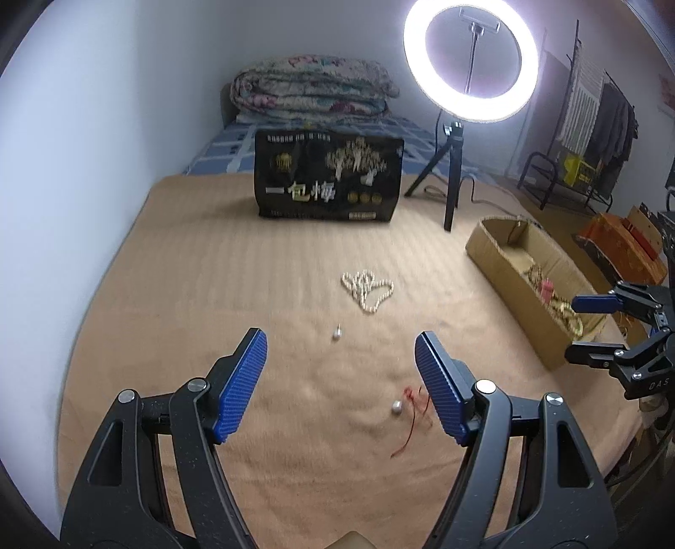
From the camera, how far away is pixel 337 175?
39.2cm

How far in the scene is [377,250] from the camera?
387 millimetres

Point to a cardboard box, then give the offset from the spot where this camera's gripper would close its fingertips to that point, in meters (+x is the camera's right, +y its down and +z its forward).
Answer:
(498, 258), offset (0.230, -0.048, 0.194)

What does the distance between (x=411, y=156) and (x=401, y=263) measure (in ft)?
1.92

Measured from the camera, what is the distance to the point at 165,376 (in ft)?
0.67

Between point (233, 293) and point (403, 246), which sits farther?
point (403, 246)

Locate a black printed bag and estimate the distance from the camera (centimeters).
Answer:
[328, 175], 39.1 centimeters

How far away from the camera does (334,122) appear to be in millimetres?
1031

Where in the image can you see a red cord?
(415, 407)

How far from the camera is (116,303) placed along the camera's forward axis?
249 millimetres

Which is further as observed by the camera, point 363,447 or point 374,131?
point 374,131

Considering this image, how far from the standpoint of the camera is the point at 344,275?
1.113ft

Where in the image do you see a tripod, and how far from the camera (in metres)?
(452,169), 0.424 metres

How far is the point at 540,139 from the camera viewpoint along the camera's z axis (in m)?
1.61

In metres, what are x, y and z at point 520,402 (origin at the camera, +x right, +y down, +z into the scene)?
(0.062, 0.046, 0.063)

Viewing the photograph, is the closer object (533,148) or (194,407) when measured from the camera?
(194,407)

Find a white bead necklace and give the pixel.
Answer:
(368, 291)

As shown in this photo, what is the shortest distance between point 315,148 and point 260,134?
86 mm

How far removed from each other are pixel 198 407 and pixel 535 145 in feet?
8.77

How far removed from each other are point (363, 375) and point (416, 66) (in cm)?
44.1

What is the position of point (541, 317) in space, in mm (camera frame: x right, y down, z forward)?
(261, 65, 256)

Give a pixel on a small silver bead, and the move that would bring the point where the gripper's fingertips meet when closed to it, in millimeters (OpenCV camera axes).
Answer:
(336, 332), offset (-2, 36, 143)

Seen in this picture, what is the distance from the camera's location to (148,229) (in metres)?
0.36
